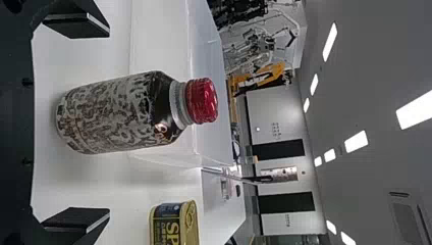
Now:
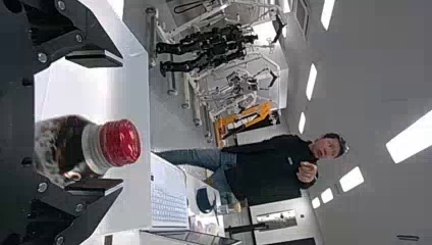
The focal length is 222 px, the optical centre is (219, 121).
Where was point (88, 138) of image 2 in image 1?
moved
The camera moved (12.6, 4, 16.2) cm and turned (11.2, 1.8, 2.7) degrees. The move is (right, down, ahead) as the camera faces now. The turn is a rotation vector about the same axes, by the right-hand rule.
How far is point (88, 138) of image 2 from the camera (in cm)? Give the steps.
Same point in image 1: it moved, so can't triangulate
Depth by eye ≈ 15.3 cm
